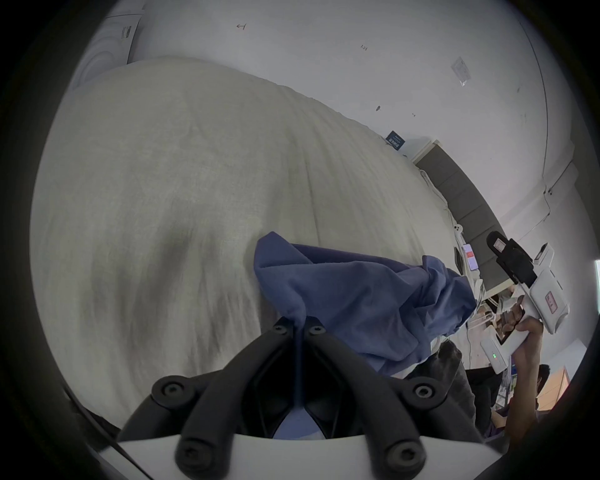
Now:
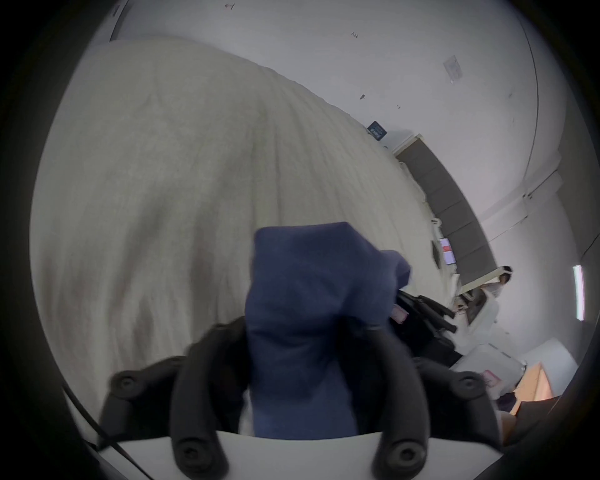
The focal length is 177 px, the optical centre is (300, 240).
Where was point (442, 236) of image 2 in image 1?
[465, 242]
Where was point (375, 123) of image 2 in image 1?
[393, 132]
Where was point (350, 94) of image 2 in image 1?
[366, 107]
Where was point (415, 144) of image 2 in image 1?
[434, 151]
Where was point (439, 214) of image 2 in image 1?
[460, 220]
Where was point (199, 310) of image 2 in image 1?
[261, 309]
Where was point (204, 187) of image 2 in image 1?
[256, 212]
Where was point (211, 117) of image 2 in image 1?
[249, 148]
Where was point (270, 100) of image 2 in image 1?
[295, 125]
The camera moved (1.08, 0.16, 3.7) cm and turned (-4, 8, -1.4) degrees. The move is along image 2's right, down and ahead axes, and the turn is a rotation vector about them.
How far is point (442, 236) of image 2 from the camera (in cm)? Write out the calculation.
In image 1: (465, 242)
Lens distortion: too large to triangulate
Estimated depth ≈ 86.0 cm
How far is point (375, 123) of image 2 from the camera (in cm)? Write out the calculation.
In image 1: (393, 132)
Lens distortion: too large to triangulate
Estimated depth ≈ 105.0 cm
